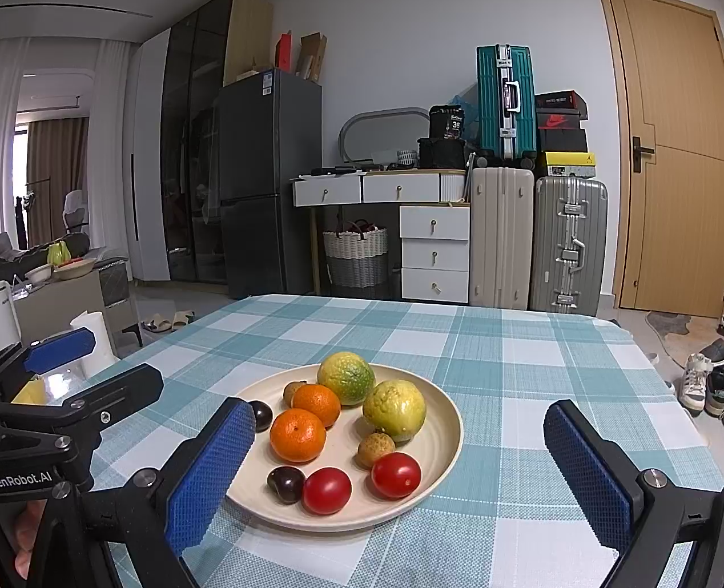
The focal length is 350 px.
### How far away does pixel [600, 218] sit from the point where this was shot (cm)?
127.6 cm.

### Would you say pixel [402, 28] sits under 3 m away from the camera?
Yes.

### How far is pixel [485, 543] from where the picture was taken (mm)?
159 mm.

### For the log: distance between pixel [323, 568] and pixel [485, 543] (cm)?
9.6 cm.

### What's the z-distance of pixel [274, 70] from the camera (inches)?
68.3 in.

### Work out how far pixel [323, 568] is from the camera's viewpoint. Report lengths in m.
0.154 m.

